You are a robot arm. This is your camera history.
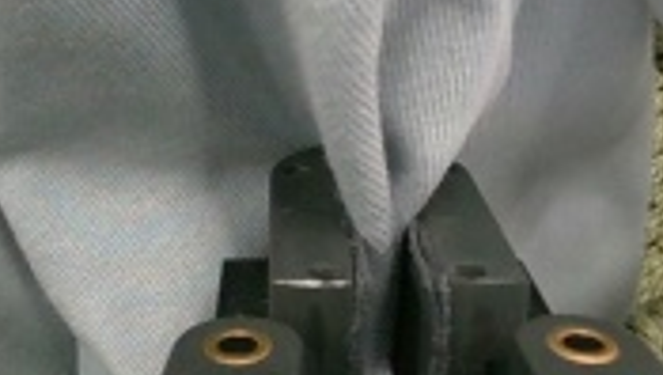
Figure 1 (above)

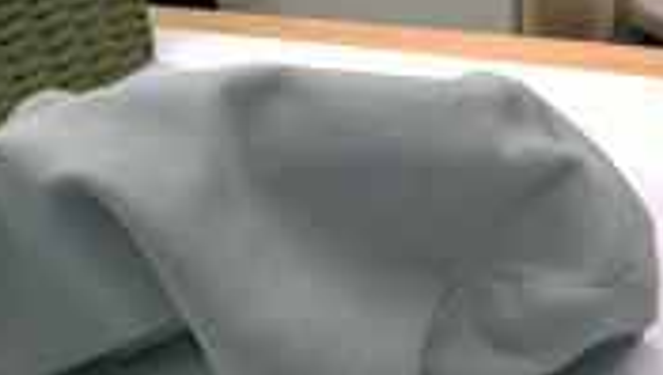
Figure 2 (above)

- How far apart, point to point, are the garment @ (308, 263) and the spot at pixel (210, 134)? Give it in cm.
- 4.4 centimeters
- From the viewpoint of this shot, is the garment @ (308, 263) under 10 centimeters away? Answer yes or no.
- no
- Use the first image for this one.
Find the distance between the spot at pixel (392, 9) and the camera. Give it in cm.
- 7.8 centimeters
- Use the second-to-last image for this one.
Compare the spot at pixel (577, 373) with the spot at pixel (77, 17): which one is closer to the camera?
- the spot at pixel (577, 373)
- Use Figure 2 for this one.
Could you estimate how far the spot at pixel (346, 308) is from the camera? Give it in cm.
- 22.5 centimeters
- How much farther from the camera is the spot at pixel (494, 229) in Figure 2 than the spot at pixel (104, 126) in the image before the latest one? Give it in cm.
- 15.0 centimeters
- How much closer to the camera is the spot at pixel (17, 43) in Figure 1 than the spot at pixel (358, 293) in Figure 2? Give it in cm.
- 14.1 centimeters
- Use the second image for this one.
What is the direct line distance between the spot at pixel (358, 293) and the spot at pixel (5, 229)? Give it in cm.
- 9.5 centimeters
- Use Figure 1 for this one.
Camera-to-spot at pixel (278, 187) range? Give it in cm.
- 9.4 centimeters
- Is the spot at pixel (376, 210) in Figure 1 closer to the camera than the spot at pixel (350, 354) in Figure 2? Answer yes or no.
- yes
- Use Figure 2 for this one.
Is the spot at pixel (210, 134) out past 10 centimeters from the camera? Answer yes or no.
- yes
